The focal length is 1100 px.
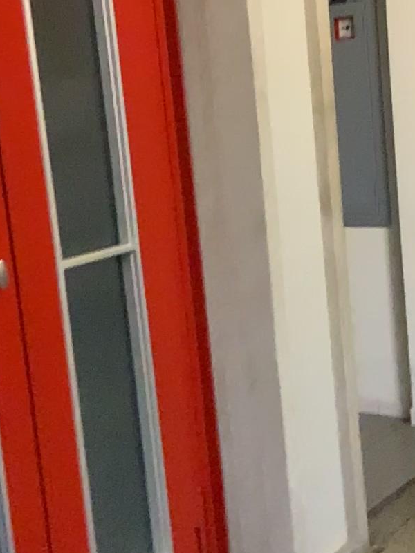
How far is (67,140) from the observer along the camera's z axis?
309cm

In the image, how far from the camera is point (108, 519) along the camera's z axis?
9.63 feet

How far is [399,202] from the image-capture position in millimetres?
4363

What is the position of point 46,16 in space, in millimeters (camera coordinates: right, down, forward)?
(-404, -655, 2746)

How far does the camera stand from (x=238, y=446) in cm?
302

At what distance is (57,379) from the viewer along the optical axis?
2540 millimetres

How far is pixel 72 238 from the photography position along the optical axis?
3157 millimetres

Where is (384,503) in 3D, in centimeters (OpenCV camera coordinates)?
(60, 77, 376)

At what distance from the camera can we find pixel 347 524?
10.9 ft

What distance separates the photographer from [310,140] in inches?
121

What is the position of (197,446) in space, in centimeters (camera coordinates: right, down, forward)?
(-3, 47, 302)

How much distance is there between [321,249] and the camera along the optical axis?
313cm
